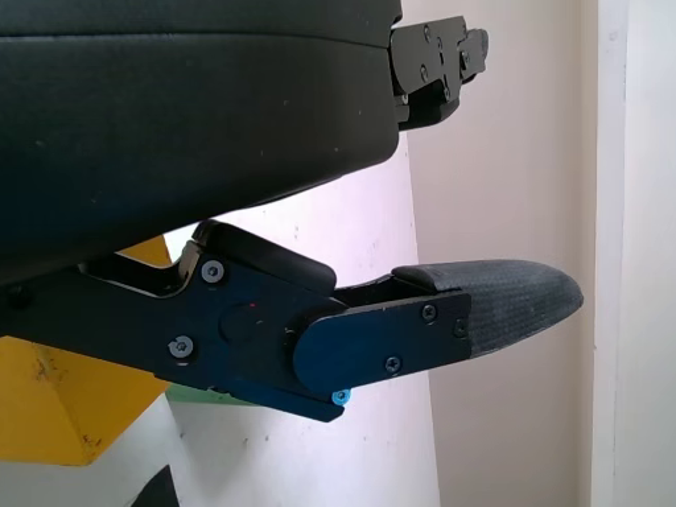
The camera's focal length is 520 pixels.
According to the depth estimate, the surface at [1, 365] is 4.4in from the camera.
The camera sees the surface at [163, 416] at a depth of 8.3in.
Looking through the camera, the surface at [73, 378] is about 4.5in away.
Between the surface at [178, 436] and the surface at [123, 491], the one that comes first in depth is the surface at [123, 491].
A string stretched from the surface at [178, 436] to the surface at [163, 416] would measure 0.6in.
